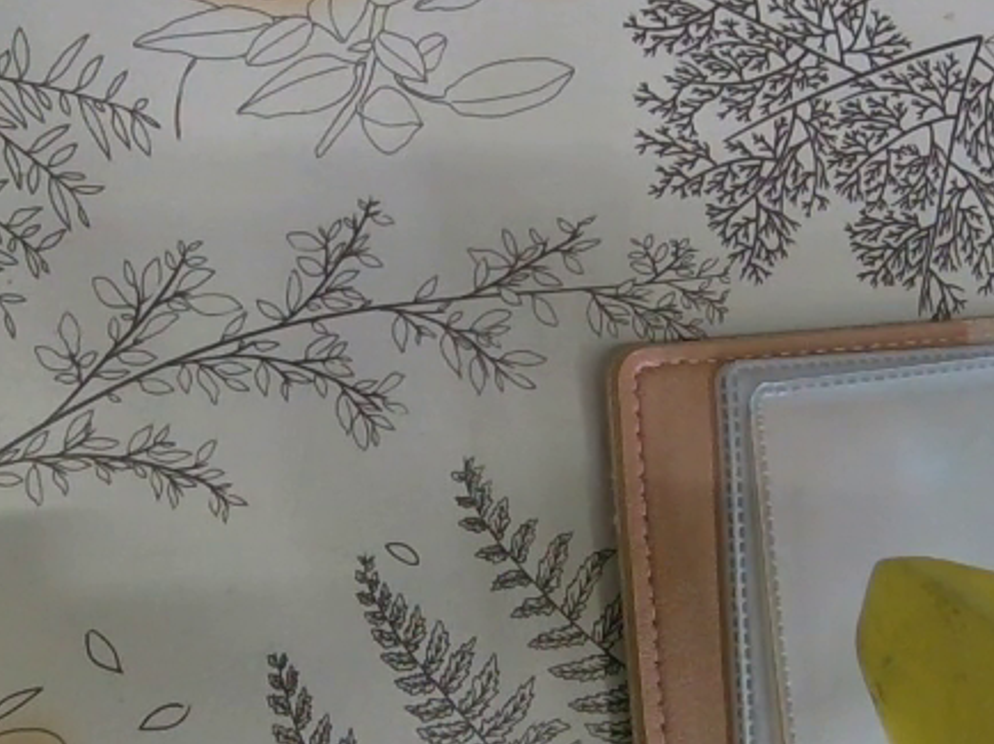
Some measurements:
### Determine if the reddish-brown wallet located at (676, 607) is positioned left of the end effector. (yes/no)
no

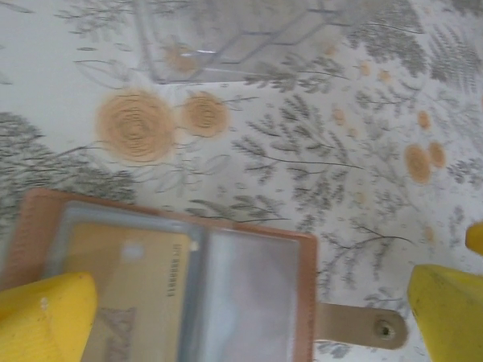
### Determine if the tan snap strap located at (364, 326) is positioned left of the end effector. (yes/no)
no

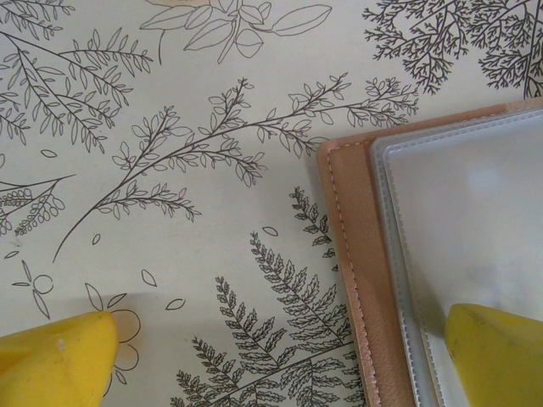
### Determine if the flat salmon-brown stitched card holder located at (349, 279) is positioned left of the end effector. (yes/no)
no

